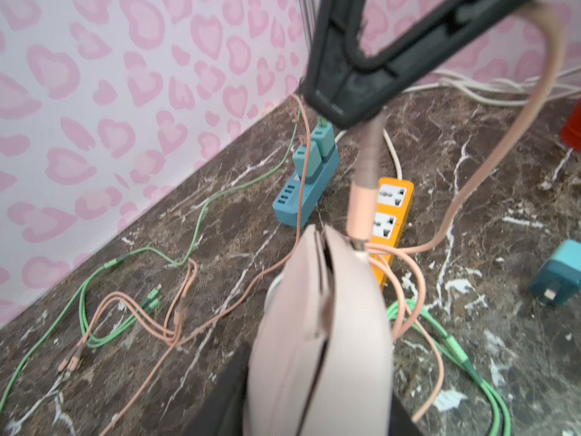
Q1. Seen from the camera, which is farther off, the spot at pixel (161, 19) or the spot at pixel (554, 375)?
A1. The spot at pixel (161, 19).

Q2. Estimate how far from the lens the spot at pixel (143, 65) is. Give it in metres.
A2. Around 0.459 m.

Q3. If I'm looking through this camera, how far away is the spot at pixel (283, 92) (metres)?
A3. Around 0.696 m.

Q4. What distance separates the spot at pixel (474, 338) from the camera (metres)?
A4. Around 0.227 m.

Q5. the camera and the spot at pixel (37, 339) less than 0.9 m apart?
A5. Yes.

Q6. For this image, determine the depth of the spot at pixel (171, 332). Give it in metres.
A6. Around 0.316 m.

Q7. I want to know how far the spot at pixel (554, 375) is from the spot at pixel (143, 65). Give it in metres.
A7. Around 0.678 m.

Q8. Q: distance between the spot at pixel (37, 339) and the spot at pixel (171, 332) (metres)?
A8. Around 0.230 m.

